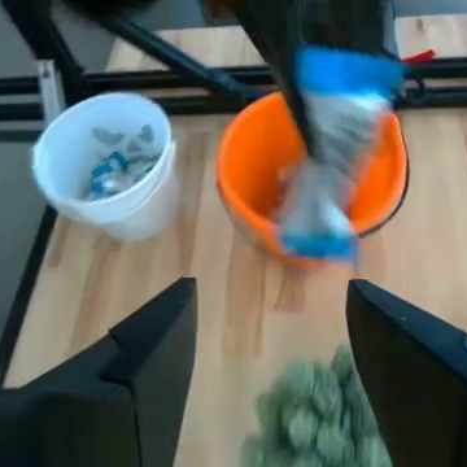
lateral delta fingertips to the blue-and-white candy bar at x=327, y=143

17 mm to the right

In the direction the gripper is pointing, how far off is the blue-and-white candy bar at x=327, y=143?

43 mm

